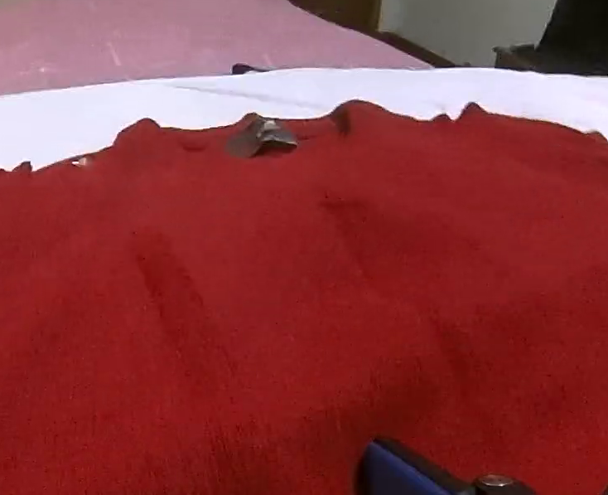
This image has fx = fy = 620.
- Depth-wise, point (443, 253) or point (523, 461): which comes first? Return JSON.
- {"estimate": "point (523, 461)"}
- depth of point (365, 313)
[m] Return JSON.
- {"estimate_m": 0.170}
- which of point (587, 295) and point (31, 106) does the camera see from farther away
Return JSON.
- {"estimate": "point (31, 106)"}
